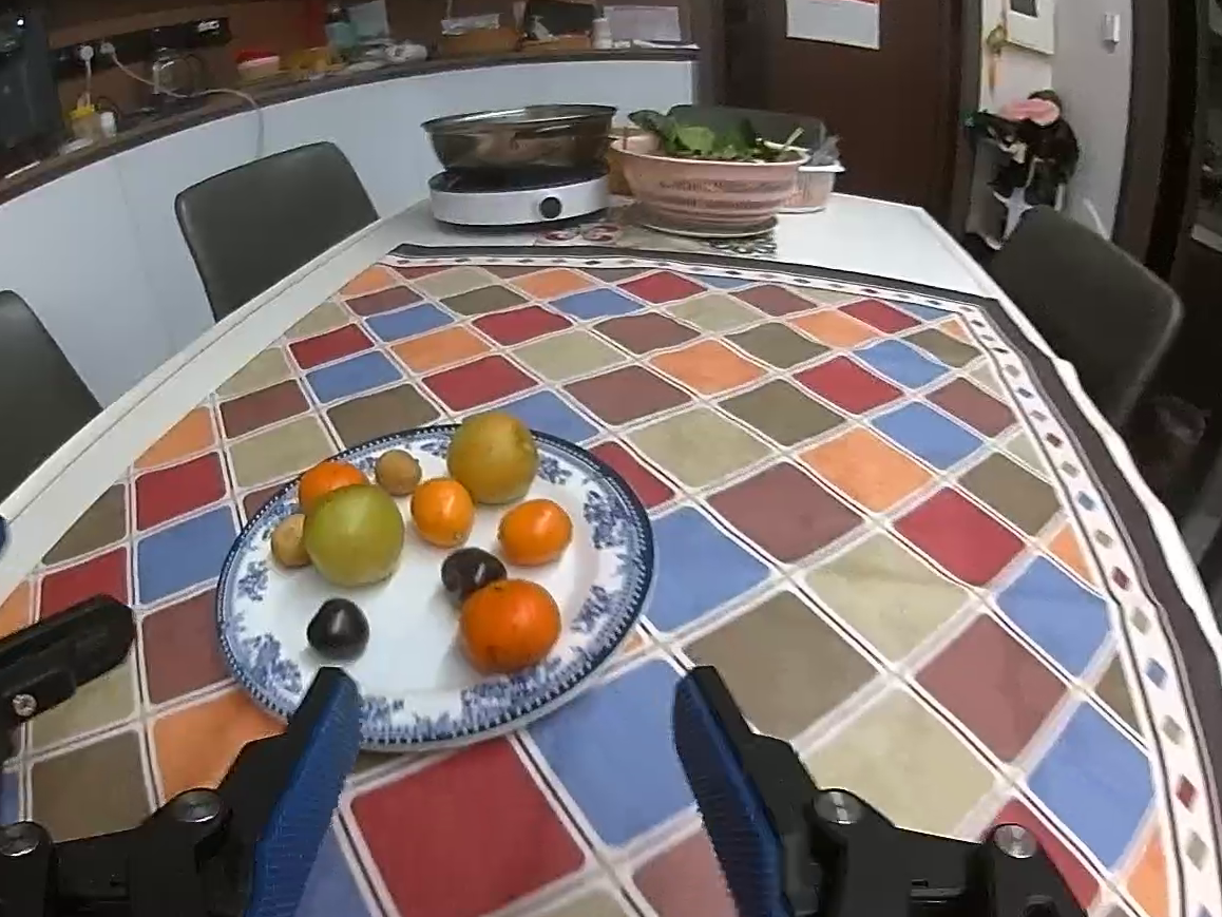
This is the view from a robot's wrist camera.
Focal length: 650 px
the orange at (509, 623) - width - 4 centimetres
